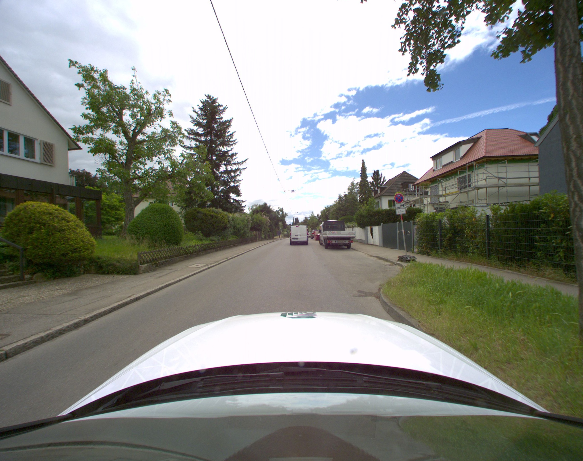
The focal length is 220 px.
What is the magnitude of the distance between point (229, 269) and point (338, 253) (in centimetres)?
684

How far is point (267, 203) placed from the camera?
1790 inches

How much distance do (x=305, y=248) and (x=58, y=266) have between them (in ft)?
43.0

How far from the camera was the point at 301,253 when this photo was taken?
13386 millimetres

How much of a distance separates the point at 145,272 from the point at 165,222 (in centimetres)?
369

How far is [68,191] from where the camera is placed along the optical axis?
12.3 m

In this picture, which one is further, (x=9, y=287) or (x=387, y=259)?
(x=387, y=259)

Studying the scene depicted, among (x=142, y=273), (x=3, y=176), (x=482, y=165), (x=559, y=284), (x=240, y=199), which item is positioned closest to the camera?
(x=559, y=284)

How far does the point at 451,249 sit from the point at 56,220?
13.5m

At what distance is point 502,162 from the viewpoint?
1869 centimetres

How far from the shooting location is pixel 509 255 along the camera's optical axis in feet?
21.5

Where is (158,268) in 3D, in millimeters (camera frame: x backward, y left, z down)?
(-8732, 5485, 1555)

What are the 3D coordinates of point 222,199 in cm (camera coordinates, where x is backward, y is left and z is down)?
(-2701, 908, -367)

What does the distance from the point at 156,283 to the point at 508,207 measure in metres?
10.6

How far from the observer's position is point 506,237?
6533mm

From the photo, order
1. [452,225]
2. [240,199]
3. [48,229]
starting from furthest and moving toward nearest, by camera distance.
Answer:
[240,199] → [452,225] → [48,229]

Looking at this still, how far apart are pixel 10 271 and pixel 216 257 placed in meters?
6.79

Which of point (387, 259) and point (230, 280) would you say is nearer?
point (230, 280)

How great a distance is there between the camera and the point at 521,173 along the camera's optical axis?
61.1 feet

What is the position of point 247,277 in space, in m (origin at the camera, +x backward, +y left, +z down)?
(-6.94, 1.54, 1.50)

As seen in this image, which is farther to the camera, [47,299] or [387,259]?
[387,259]

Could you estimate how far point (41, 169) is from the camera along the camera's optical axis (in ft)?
43.4

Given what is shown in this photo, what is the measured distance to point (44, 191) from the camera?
1125 cm
